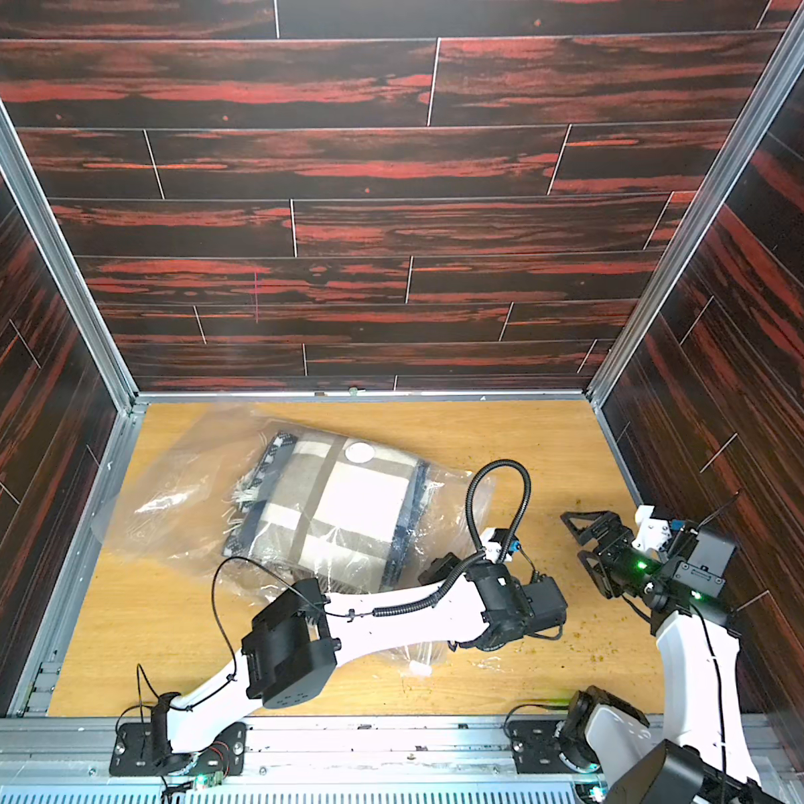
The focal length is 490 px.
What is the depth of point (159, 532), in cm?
92.7
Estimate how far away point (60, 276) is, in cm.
96.0
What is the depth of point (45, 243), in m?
0.912
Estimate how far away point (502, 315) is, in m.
1.068
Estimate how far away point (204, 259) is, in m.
0.950
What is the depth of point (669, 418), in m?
0.991
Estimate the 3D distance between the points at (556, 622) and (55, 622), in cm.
86.6
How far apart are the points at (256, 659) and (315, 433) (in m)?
0.501
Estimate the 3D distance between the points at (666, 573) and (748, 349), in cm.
43.6
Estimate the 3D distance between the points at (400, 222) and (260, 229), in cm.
25.6
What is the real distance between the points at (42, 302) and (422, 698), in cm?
98.3
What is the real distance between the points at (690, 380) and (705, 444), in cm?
12.8
